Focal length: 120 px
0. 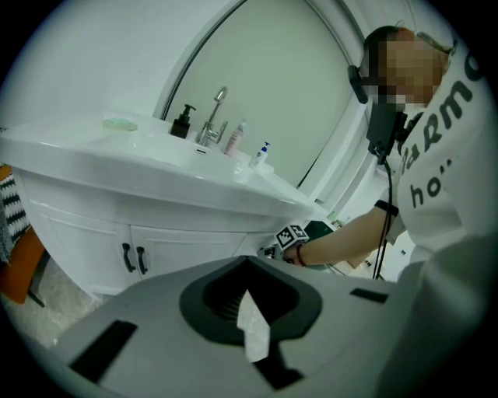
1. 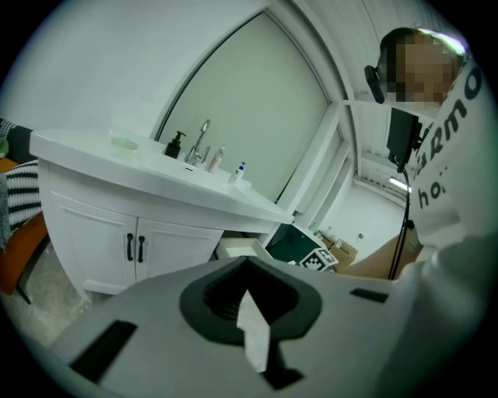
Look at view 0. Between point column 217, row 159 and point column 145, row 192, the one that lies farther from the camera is point column 217, row 159.
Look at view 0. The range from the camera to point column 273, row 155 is one hundred two centimetres.
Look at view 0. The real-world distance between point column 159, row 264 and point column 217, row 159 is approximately forty-six centimetres.
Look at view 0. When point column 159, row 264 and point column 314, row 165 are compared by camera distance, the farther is point column 314, row 165.
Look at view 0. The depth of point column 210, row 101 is fifty-eight centimetres.
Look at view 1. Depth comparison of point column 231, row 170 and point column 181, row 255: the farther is point column 231, row 170.
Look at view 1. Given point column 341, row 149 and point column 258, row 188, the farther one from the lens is point column 341, row 149.
